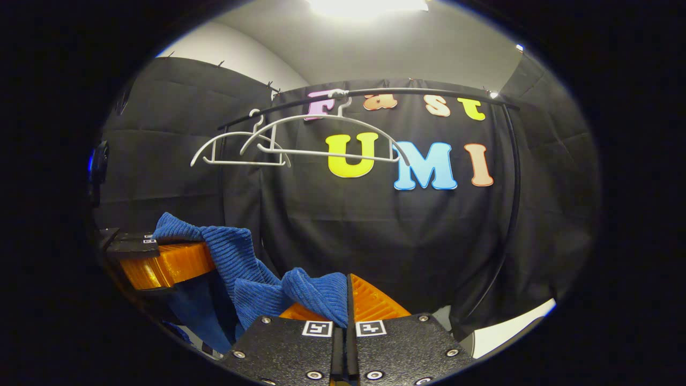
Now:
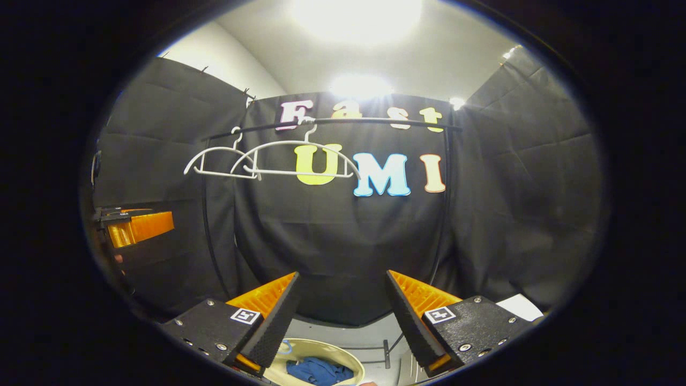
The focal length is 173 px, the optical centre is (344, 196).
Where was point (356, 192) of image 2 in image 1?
[396, 185]
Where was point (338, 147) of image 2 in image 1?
[374, 135]
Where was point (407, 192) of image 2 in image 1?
[453, 185]
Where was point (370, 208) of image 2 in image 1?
[412, 204]
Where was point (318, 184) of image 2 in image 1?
[353, 177]
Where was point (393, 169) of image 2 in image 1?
[436, 160]
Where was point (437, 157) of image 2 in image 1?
[482, 147]
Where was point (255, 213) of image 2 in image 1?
[283, 209]
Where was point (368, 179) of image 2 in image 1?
[410, 171]
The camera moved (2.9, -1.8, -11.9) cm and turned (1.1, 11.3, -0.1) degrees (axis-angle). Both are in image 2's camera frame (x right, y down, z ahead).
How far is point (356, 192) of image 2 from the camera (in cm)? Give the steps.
In image 1: (396, 185)
Lens distortion: small
Without the rotation = (396, 185) rotated by (-1.1, -11.3, 0.1) degrees = (360, 189)
Disparity in x = 360 - 356 = 4 px, too small to triangulate
Depth by eye ≈ 102.2 cm
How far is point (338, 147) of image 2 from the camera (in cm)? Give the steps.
In image 1: (374, 135)
Lens distortion: too large to triangulate
Depth by eye ≈ 107.7 cm
